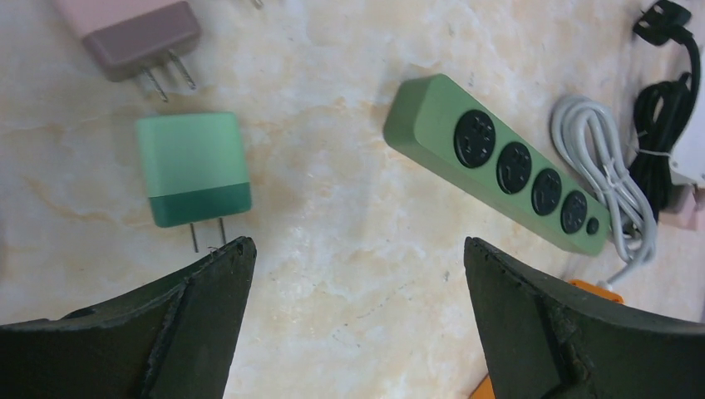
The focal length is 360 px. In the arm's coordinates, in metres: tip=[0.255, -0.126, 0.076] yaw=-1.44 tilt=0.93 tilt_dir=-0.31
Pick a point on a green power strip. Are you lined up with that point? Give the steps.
Green power strip: pixel (444, 130)
Where the gripper would land if lowered straight down: (302, 227)
Gap right in the image ≈ 0.077 m
Gap up in the image ≈ 0.056 m
Image right, in the arm's axes = (cos(yaw), sin(yaw)) = (cos(-1.44), sin(-1.44)) = (0.130, -0.991)
Image up, in the arm's axes = (-sin(yaw), cos(yaw)) = (0.991, 0.130)
Move = gap right · image right + gap up · image up = 0.077 · (0.130, -0.991) + 0.056 · (0.991, 0.130) = (0.066, -0.069) m
New position = tip + move = (0.255, -0.126) + (0.066, -0.069) = (0.321, -0.195) m
Length of the move = √(0.066² + (-0.069)²) = 0.095 m
Lined up (within 0.02 m)? 0.095 ≥ 0.02, so no
